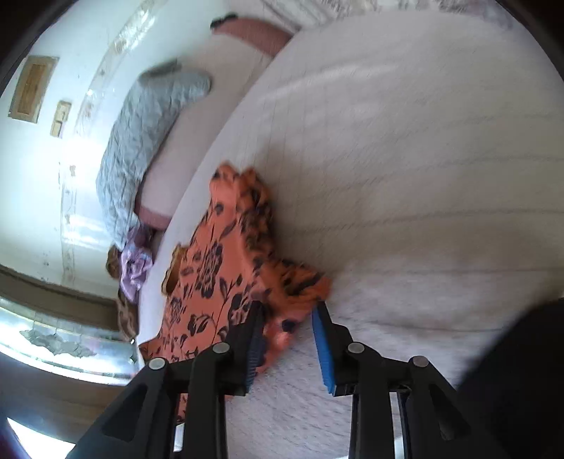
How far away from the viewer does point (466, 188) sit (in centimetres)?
8.6

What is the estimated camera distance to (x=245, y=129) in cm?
33.7

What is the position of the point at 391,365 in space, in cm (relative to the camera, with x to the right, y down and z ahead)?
(4.1, 4.5, 6.8)

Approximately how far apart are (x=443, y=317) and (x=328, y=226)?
0.325 ft

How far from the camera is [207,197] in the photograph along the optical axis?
0.374m

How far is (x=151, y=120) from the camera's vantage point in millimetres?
428

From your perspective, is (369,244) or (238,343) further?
(369,244)

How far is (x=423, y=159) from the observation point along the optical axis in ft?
0.353

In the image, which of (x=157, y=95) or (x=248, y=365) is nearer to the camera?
(x=248, y=365)

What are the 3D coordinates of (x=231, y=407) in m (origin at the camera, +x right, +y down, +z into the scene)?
(-0.058, 0.171, 0.181)

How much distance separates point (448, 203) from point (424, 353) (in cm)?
8.2

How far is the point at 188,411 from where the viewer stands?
1.75 inches

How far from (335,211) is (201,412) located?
14.3cm

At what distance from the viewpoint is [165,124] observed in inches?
18.37

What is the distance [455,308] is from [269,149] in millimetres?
251

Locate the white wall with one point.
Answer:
[42,169]

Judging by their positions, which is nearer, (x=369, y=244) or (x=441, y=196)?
(x=441, y=196)

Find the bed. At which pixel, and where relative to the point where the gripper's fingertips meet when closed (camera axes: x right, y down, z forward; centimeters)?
(423, 176), offset (8.2, -8.0, -2.3)

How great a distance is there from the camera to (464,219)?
0.279ft
